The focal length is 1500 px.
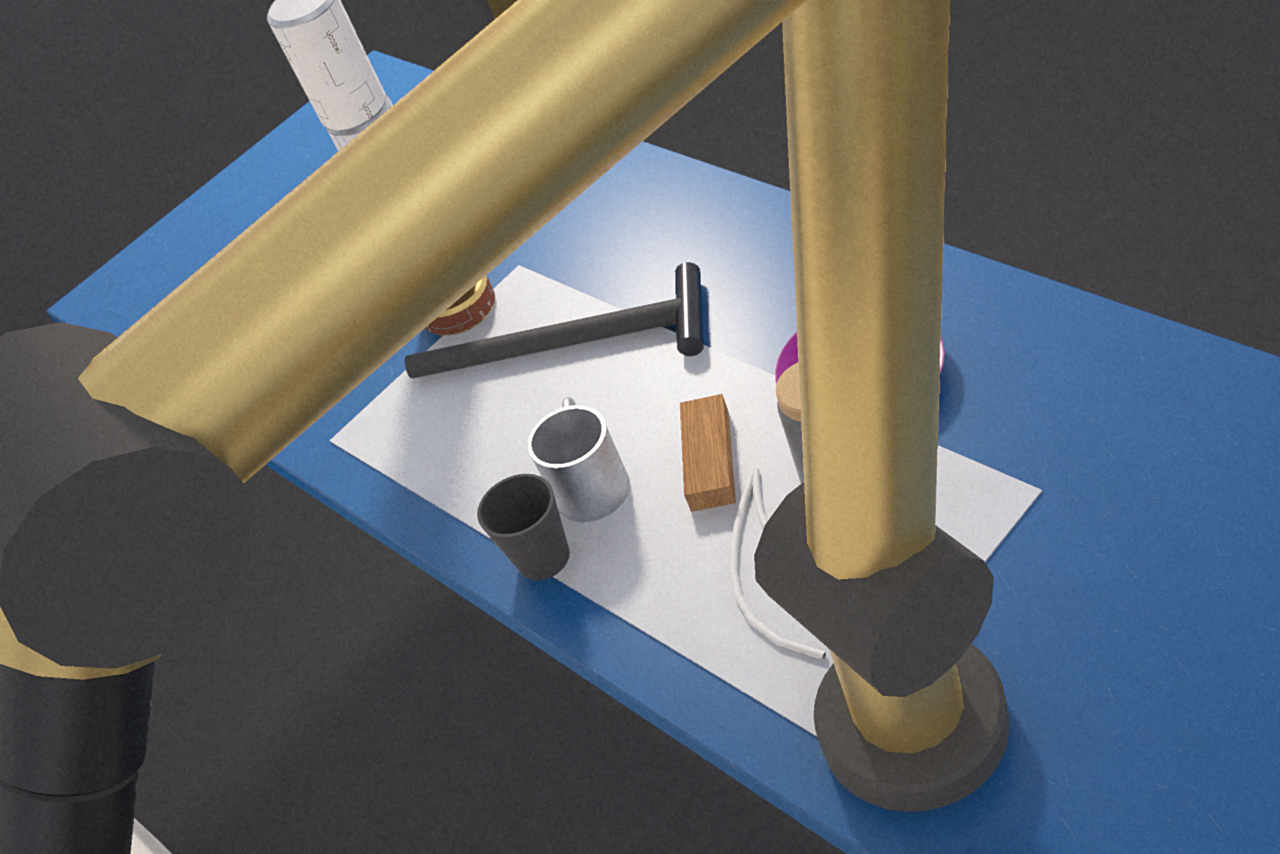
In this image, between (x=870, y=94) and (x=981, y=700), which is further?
(x=981, y=700)

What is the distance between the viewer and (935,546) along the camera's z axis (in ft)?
3.090

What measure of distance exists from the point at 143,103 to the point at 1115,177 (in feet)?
8.235

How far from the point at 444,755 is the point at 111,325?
0.857m

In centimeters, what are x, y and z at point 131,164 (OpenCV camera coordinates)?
(-126.4, -65.3, 374.0)

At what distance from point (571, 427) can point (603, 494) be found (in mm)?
73

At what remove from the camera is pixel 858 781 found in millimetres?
1077

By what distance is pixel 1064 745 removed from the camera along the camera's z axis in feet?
3.570

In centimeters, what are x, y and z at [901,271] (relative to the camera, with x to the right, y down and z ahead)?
(13.8, -8.2, 79.4)

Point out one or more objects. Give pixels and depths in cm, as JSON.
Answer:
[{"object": "mug", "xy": [585, 477], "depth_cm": 131.8}, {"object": "hammer", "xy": [580, 331], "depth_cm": 150.5}]

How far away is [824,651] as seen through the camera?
1196 mm

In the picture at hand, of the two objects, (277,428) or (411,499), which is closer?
(277,428)

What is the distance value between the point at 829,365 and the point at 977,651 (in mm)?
371

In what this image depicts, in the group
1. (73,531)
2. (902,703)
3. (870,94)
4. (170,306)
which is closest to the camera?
(73,531)

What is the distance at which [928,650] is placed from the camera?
3.170ft

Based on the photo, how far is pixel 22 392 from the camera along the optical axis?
2.061 feet

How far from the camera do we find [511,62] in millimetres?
637

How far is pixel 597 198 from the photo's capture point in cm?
168.5
